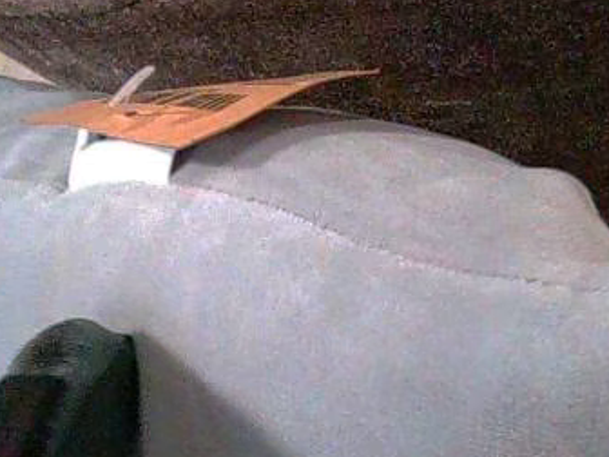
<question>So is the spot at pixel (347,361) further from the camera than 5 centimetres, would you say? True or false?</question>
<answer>True</answer>
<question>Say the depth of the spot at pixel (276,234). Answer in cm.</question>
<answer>9.5</answer>
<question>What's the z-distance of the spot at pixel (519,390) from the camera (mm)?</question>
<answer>68</answer>
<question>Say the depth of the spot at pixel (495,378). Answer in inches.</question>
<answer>2.7</answer>
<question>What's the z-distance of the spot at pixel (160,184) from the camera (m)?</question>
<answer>0.113</answer>
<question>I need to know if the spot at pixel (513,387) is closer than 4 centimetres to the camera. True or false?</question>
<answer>False</answer>
